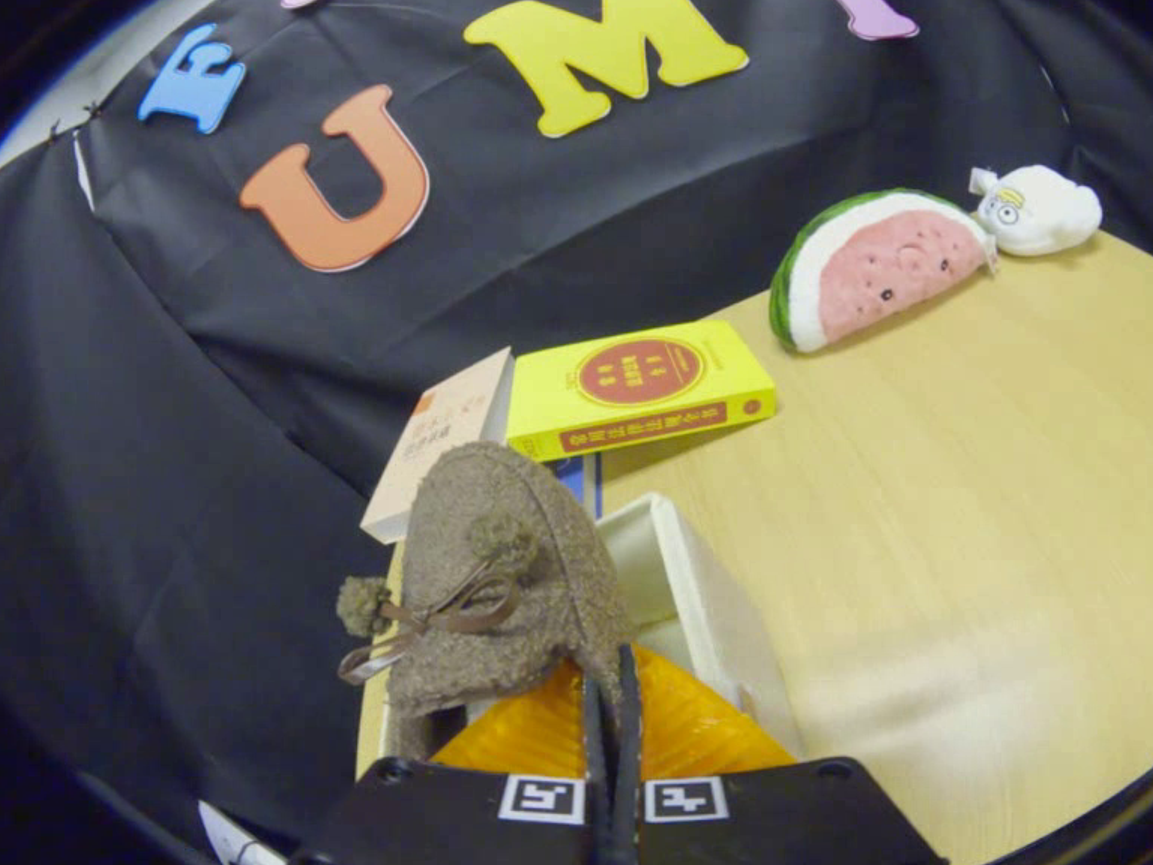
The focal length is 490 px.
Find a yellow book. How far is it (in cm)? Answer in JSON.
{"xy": [667, 380], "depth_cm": 48.4}
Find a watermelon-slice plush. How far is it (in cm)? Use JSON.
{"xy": [894, 245], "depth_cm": 43.0}
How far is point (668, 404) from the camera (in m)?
0.452
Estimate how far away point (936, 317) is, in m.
0.478
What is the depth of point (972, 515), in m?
0.285
